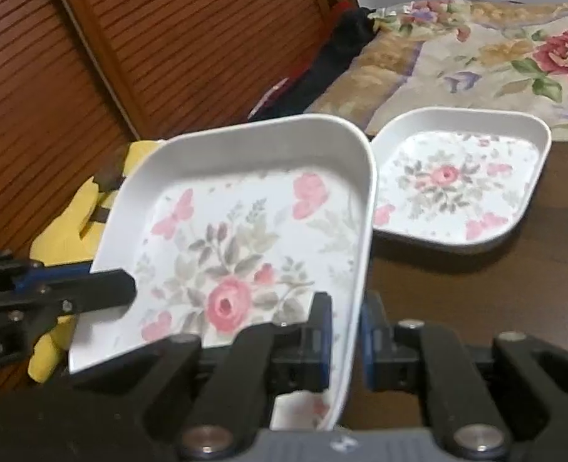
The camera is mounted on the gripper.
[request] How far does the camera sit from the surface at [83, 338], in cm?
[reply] Approximately 19.0 cm.
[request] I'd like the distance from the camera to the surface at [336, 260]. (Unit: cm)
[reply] 16.2 cm, roughly.
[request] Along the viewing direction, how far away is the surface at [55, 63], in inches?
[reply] About 29.0 in.
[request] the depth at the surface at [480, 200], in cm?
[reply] Maybe 31.4 cm.
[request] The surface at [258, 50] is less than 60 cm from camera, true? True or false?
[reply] false
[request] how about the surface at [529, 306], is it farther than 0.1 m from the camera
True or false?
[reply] true
